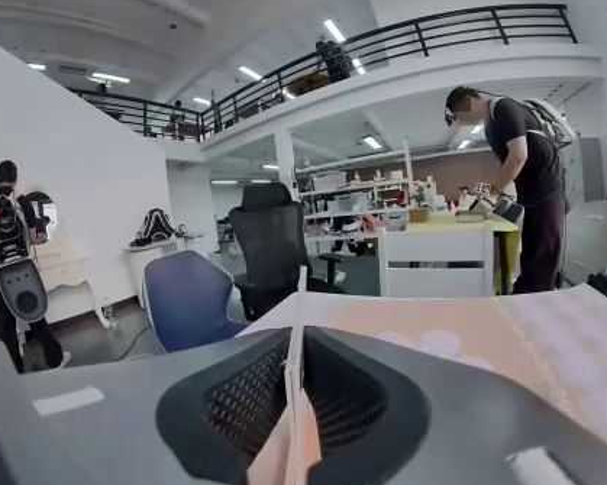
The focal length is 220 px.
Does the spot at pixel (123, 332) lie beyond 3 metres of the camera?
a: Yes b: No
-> b
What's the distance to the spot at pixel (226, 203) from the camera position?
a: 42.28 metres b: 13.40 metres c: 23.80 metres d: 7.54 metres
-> d
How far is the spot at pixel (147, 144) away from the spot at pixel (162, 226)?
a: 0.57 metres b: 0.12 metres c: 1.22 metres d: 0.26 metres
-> c
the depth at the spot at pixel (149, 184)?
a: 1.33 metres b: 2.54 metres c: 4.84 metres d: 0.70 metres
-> b
